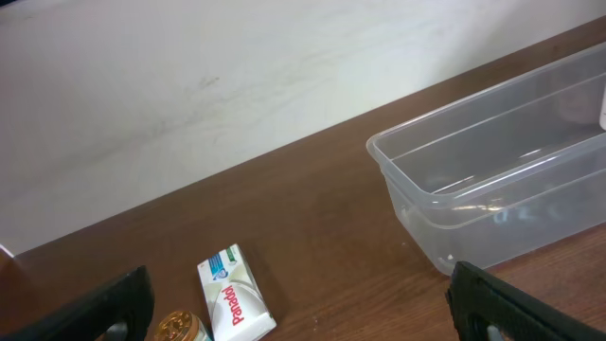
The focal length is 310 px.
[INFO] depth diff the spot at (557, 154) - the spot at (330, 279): -0.100 meters
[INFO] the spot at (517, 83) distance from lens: 0.318 meters
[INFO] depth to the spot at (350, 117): 0.642 meters
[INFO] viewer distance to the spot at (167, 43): 0.527 meters
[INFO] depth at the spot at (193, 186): 0.623 meters
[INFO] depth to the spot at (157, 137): 0.592 meters
